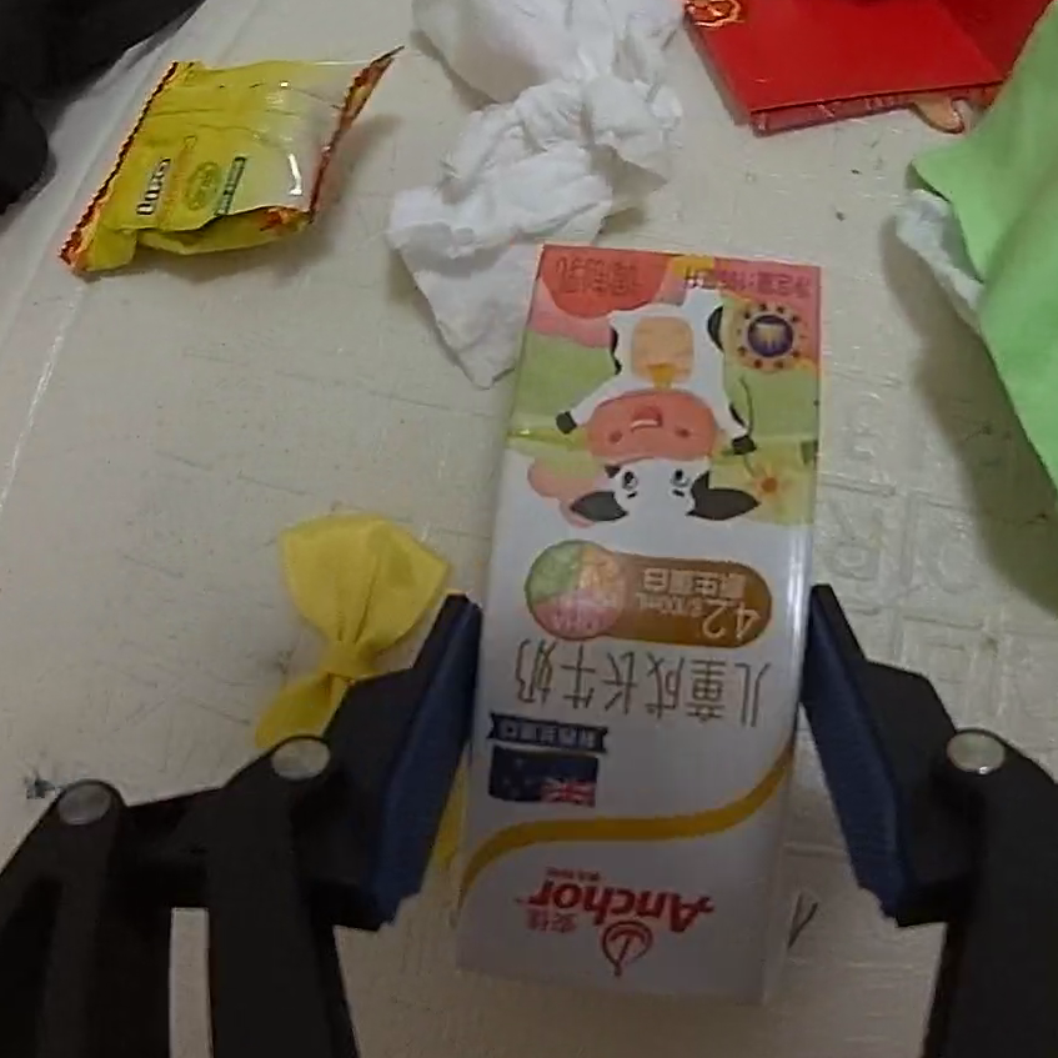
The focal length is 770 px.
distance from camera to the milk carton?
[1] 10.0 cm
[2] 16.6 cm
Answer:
1
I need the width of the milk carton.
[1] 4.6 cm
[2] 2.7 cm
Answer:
1
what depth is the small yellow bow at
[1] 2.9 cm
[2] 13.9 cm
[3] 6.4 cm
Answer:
2
